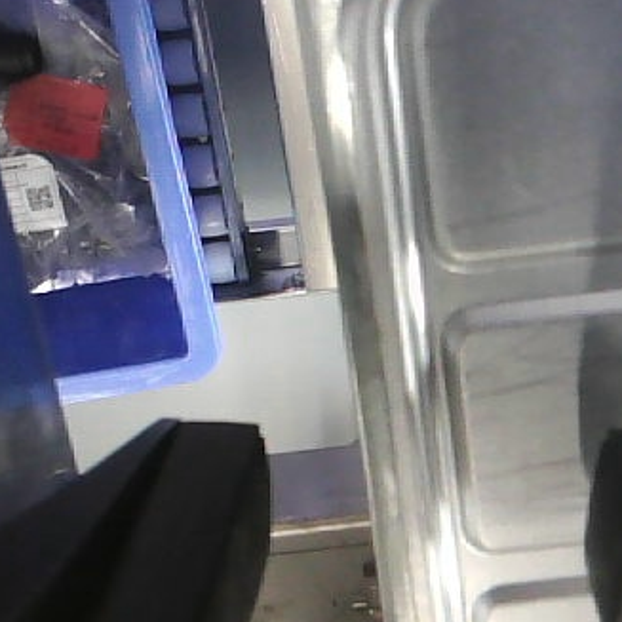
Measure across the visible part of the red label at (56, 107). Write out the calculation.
Physical span ≈ 5.1 cm
Edge pixels: (48, 150), (62, 79)
Span in pixels = √((62 - 48)² + (150 - 79)²) = 72 px
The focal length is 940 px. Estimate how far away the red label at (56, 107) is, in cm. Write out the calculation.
Depth = focal length · physical span / span in pixels = 940 · 5.1 / 72 = 66.6 cm
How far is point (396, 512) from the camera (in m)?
0.128
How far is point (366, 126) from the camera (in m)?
0.111
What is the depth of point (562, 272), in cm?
11.9
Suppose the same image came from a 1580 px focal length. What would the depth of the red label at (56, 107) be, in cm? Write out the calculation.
Depth = focal length · physical span / span in pixels = 1580 · 5.1 / 72 = 111.9 cm
